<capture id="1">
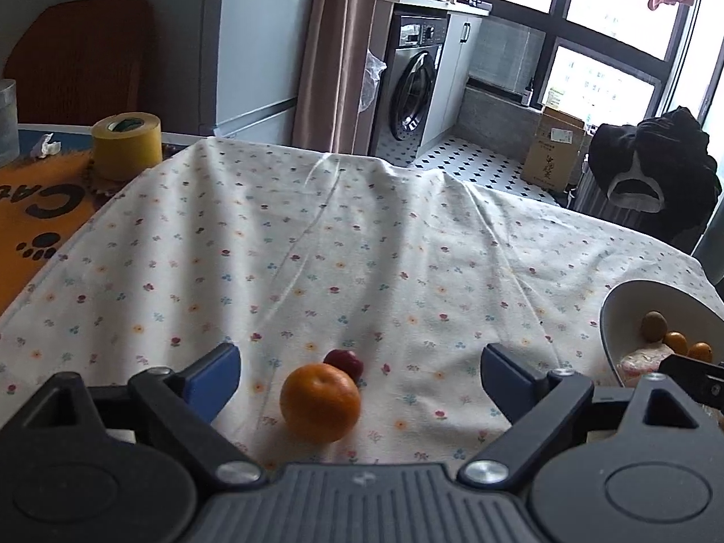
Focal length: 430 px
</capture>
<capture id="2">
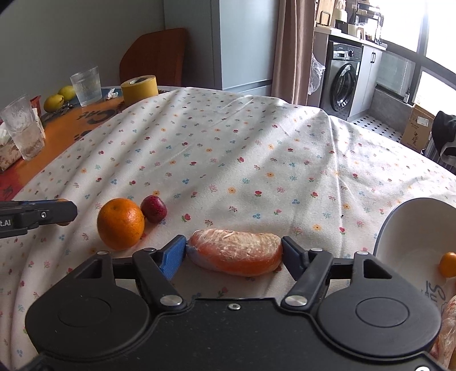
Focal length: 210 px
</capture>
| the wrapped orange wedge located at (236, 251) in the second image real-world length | 6 cm |
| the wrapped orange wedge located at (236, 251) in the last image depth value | 12 cm |
